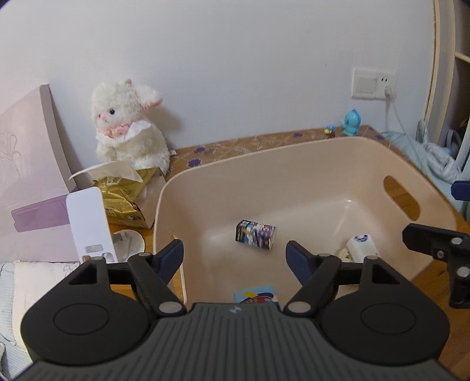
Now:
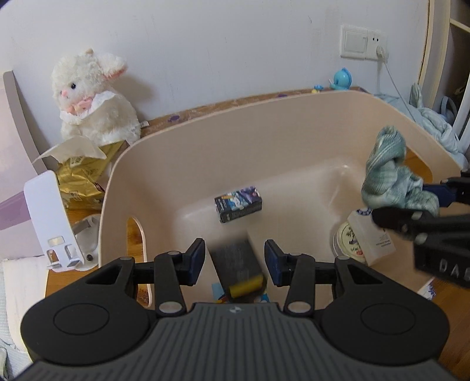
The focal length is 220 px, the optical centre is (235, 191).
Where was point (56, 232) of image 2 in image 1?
[95, 241]
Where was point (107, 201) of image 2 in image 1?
[157, 222]
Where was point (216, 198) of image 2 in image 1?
[239, 224]
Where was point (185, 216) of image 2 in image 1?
[212, 237]
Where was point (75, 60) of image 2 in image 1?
[114, 87]
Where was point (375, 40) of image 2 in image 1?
[384, 80]
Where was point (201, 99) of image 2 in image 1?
[225, 134]
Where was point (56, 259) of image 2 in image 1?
hidden
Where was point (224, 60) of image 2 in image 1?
[248, 100]
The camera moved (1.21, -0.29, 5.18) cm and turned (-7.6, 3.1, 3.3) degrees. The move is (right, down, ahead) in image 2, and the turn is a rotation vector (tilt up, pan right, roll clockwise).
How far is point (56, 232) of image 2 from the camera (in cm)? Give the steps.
Match in image 1: (95, 241)
Lens distortion: too large to triangulate
Estimated depth ≈ 18.6 cm
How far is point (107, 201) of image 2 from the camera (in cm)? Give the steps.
Match in image 1: (157, 222)
Lens distortion: too large to triangulate
Estimated depth ≈ 14.1 cm
